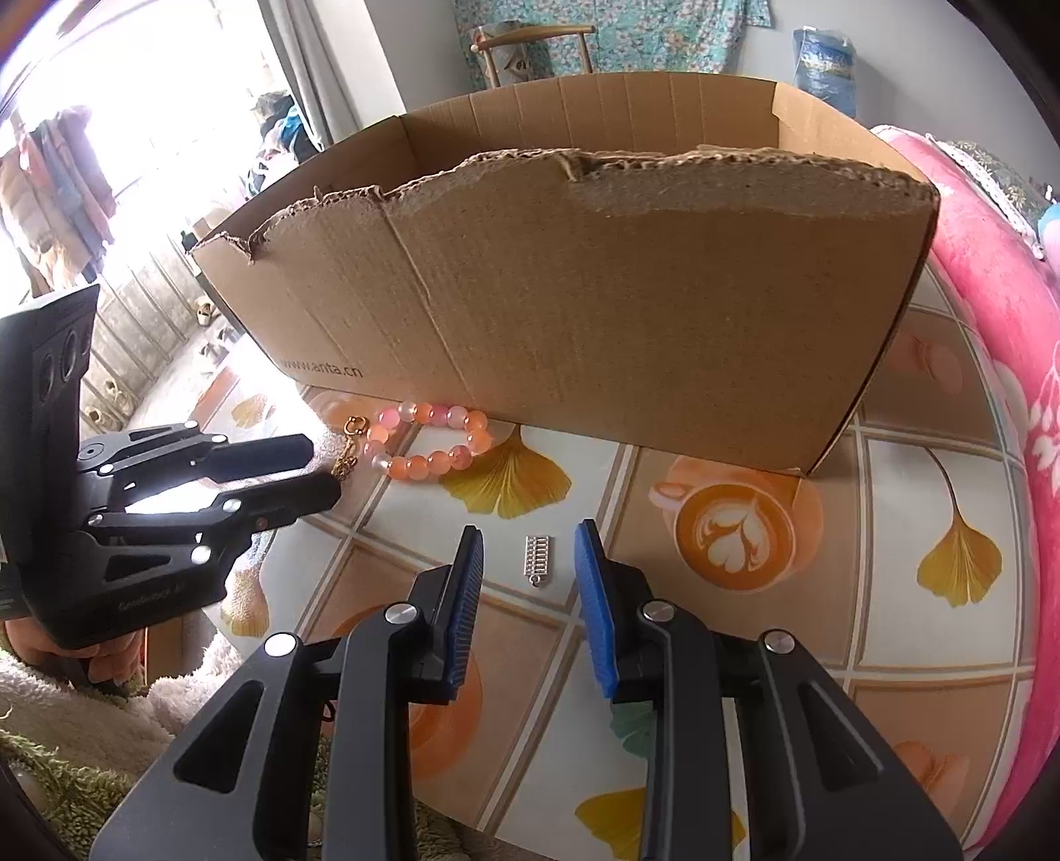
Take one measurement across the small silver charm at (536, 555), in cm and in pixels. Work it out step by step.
Actual size ≈ 1.8 cm
Edge pixels: (535, 587), (538, 535)
Apparent size = √((538 − 535)² + (587 − 535)²) = 52 px
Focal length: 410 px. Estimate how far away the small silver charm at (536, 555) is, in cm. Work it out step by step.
Distance = focal length × actual size / apparent size = 410 × 1.8 / 52 = 14.2 cm
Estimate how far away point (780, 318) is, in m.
0.083
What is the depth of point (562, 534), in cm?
14.1
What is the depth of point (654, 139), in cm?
21.6
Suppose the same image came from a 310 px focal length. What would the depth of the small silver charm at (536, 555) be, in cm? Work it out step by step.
Distance = focal length × actual size / apparent size = 310 × 1.8 / 52 = 10.7 cm
